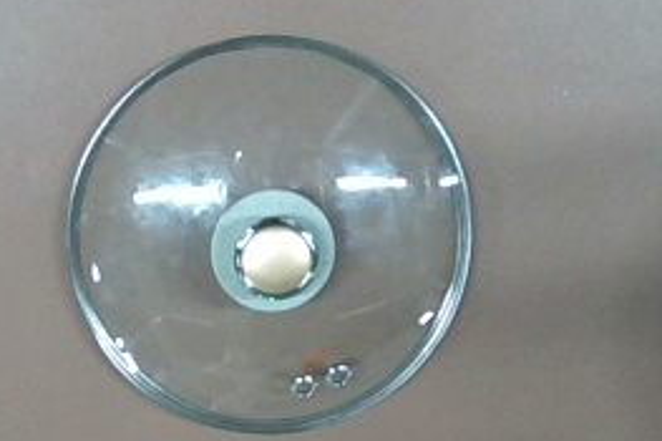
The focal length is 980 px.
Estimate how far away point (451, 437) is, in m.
0.613
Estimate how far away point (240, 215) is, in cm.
54.9
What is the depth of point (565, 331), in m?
0.600
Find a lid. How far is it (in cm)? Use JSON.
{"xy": [270, 235], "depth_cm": 53.2}
